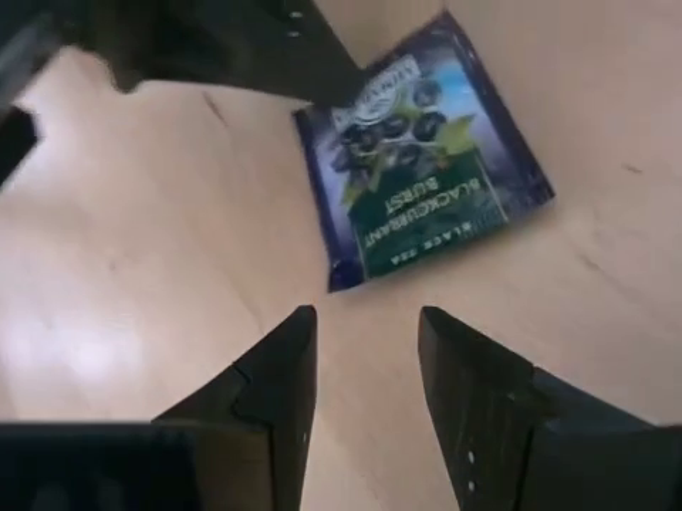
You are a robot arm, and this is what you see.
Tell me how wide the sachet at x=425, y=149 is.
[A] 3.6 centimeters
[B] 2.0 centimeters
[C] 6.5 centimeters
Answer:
[C] 6.5 centimeters
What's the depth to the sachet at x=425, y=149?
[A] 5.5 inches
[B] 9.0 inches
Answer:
[A] 5.5 inches
